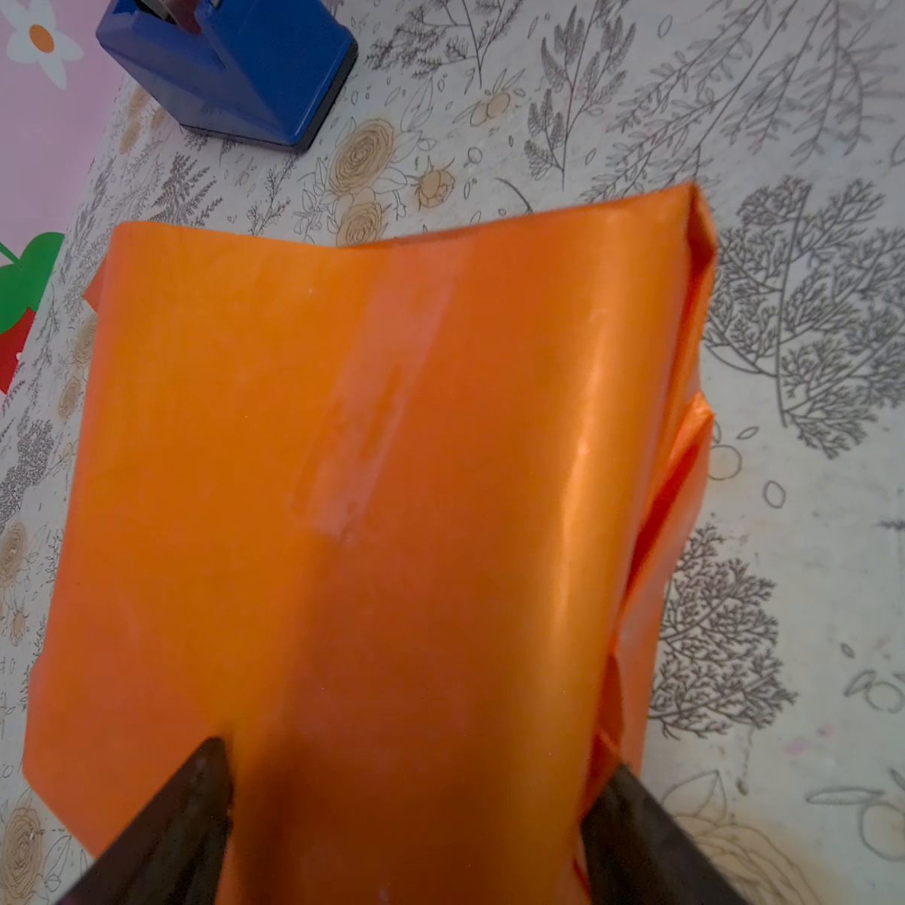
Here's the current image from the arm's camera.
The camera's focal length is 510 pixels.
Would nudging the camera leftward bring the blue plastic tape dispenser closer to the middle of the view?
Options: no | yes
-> yes
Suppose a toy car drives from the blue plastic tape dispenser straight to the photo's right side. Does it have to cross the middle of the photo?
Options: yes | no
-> yes
